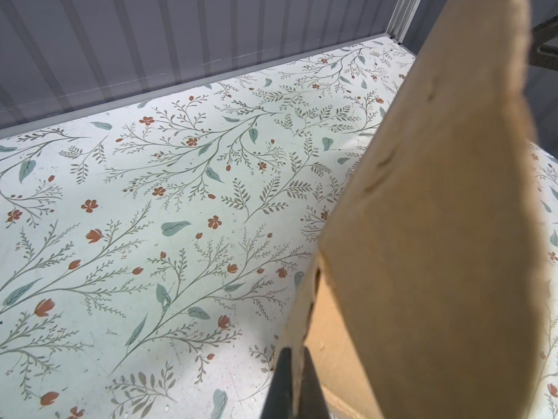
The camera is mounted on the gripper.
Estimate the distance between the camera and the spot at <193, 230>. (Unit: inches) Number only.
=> 12.5
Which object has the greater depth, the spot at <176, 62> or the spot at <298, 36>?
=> spot at <298, 36>
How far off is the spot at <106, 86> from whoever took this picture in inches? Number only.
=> 16.7
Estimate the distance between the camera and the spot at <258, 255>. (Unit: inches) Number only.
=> 12.2
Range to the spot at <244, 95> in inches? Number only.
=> 18.1
